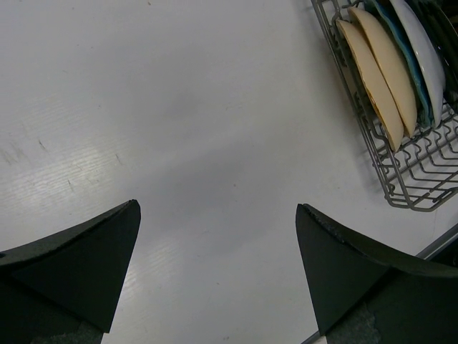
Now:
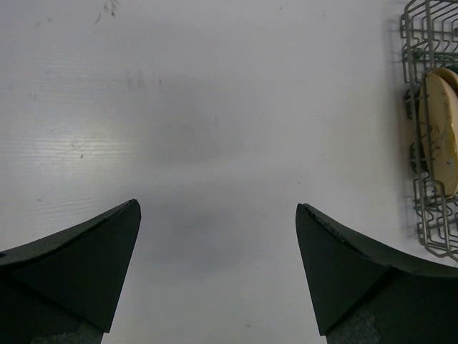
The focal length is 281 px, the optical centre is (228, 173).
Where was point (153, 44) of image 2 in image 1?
[15, 105]
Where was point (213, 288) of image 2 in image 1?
[175, 318]
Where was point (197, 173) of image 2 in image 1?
hidden
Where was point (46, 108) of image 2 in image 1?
out of view
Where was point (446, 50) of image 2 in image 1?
out of view
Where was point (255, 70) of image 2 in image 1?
[143, 85]
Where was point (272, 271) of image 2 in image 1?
[232, 281]
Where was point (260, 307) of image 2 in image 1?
[231, 317]
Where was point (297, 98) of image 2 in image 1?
[202, 96]
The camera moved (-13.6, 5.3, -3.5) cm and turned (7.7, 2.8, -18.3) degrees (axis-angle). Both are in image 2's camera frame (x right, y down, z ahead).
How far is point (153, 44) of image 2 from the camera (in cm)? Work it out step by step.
Match in image 1: (15, 105)
Lens distortion: small
Corrected for the turn = (15, 105) rotated by (-7.7, -2.8, 18.3) degrees = (28, 77)
Shift in x = 28 - 153 = -125 px
Pixels from centre = 28 - 228 = -200 px
Depth = (focal length × move right - pixels from centre × move ahead) / shift = (281 × (-13.6) - (-200) × (-3.5)) / (-125) = (-3821.6 - 700) / (-125) = -4521.6 / (-125) = 36.2 cm
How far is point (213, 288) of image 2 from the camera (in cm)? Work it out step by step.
Match in image 1: (175, 318)
Lens distortion: small
Corrected for the turn = (175, 318) rotated by (-7.7, -2.8, 18.3) degrees = (102, 342)
Shift in x = 102 - 213 = -111 px
Pixels from centre = 102 - 228 = -126 px
Depth = (focal length × move right - pixels from centre × move ahead) / shift = (281 × (-13.6) - (-126) × (-3.5)) / (-111) = (-3821.6 - 441) / (-111) = -4262.6 / (-111) = 38.4 cm
